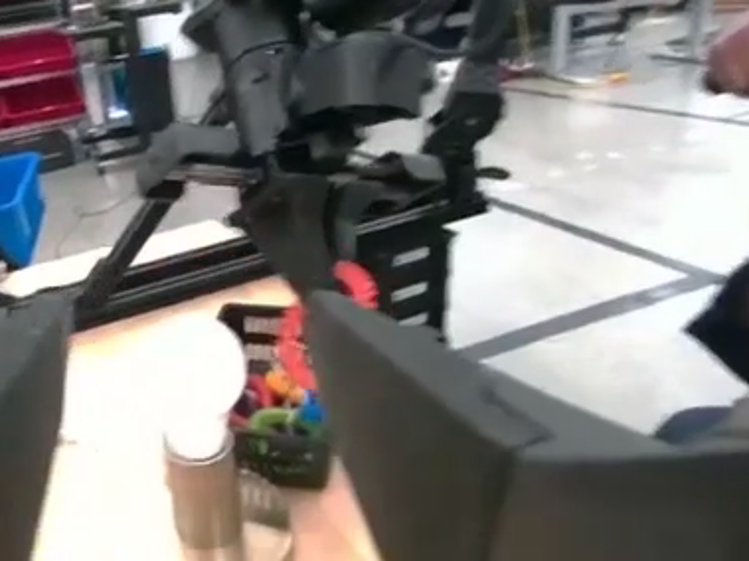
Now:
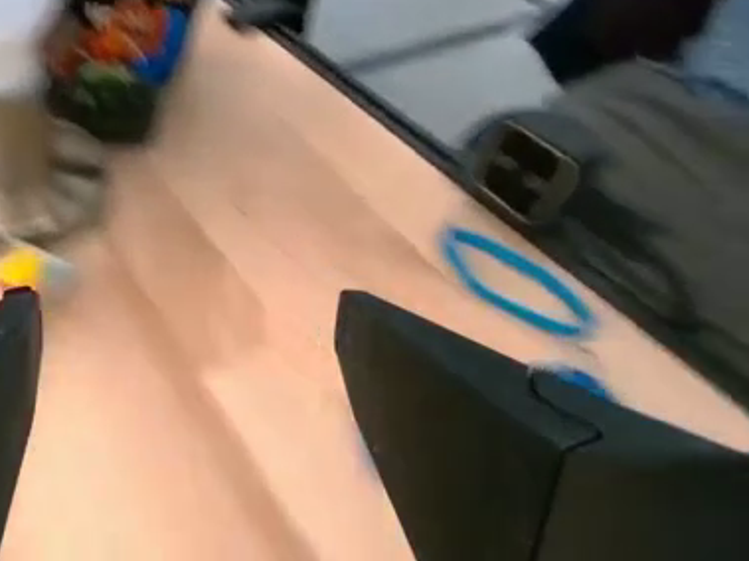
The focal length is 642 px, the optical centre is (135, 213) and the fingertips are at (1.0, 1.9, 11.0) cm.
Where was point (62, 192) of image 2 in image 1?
[250, 550]
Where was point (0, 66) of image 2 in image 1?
[198, 433]
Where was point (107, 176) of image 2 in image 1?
[289, 527]
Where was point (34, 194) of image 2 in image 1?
[224, 551]
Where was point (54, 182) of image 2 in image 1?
[243, 540]
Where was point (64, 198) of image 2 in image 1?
[252, 555]
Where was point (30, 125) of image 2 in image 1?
[223, 485]
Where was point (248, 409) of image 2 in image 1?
out of view
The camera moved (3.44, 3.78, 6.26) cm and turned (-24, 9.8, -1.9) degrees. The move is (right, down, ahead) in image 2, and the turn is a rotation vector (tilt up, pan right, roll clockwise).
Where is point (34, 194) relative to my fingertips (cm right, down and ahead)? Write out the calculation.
In image 1: (224, 551)
Lens distortion: small
Without the rotation = (224, 551) rotated by (24, -9.8, 1.9) degrees = (103, 254)
Parallax in x = 103 − 34 = 69 px
Pixels from centre = 103 − 135 = -32 px
Depth = (focal length × move right − pixels from centre × move ahead) / parallax = (642 × 3.44 − (-32) × 6.26) / 69 = (2208.48 − (-200.32)) / 69 = 2408.8 / 69 = 34.9 cm
Right of the camera = (x − centre x) × depth / focal length = (34 − 135) × 34.9 / 642 = -5.5 cm
Down from the camera = (y − centre y) × depth / focal length = (194 − 213) × 34.9 / 642 = -1.0 cm
Offset = (right, down, depth) − fingertips = (-5.5, -1.0, 34.9) − (1.0, 1.9, 11.0) = (-6.5, -2.9, 23.9) cm
Is that point where the fingertips would close? no
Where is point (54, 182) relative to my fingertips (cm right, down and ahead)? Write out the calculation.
In image 1: (243, 540)
Lens distortion: small
Without the rotation = (243, 540) rotated by (24, -9.8, 1.9) degrees = (120, 245)
Parallax in x = 120 − 54 = 66 px
Pixels from centre = 120 − 135 = -15 px
Depth = (focal length × move right − pixels from centre × move ahead) / parallax = (642 × 3.44 − (-15) × 6.26) / 66 = (2208.48 − (-93.9)) / 66 = 2302.38 / 66 = 34.9 cm
Right of the camera = (x − centre x) × depth / focal length = (54 − 135) × 34.9 / 642 = -4.4 cm
Down from the camera = (y − centre y) × depth / focal length = (182 − 213) × 34.9 / 642 = -1.7 cm
Offset = (right, down, depth) − fingertips = (-4.4, -1.7, 34.9) − (1.0, 1.9, 11.0) = (-5.4, -3.6, 23.9) cm
Is that point where the fingertips would close? no
